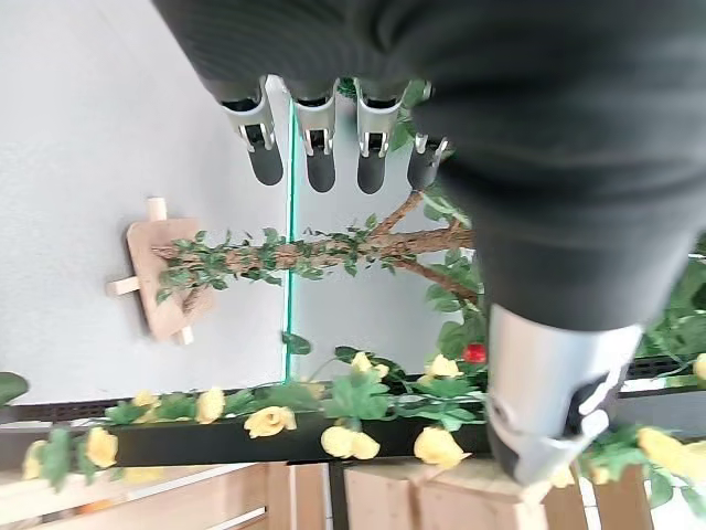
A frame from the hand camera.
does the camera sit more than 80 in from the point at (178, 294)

No.

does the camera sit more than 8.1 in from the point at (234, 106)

No.

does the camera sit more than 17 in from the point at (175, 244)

Yes.

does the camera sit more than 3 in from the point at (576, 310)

No.

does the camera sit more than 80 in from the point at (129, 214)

No.

